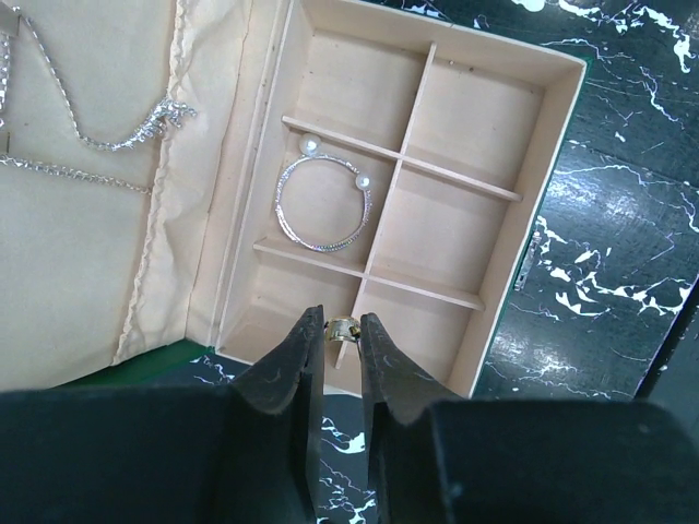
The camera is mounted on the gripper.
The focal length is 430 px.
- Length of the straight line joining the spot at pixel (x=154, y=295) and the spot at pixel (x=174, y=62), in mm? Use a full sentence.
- The straight-line distance between the spot at pixel (x=154, y=295) and the spot at pixel (x=174, y=62) is 122mm.
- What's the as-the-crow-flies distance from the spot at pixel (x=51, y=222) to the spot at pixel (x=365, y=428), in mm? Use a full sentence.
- From the spot at pixel (x=51, y=222) to the spot at pixel (x=365, y=428) it is 170mm.
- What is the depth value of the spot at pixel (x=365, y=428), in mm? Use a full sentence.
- The distance from the camera to the spot at pixel (x=365, y=428) is 96mm.
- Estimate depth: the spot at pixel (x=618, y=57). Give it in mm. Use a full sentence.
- The distance between the lens and the spot at pixel (x=618, y=57) is 275mm.
